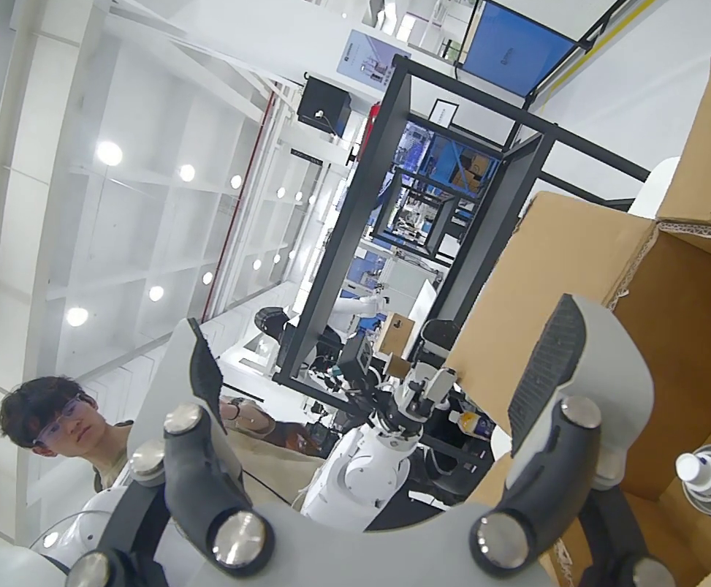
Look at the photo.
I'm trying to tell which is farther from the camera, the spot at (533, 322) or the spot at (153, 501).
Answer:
The spot at (533, 322).
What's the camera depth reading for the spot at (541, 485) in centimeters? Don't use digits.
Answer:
Six centimetres.
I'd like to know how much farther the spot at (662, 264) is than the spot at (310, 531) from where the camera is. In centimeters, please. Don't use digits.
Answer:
Eighteen centimetres.
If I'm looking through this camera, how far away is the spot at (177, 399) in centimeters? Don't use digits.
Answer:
Nine centimetres.
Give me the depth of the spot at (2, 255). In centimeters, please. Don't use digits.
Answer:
Three hundred ninety-four centimetres.
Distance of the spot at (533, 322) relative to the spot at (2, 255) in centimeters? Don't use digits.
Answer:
Five hundred forty centimetres.
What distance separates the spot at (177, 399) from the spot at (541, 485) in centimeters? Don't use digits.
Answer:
Eight centimetres.
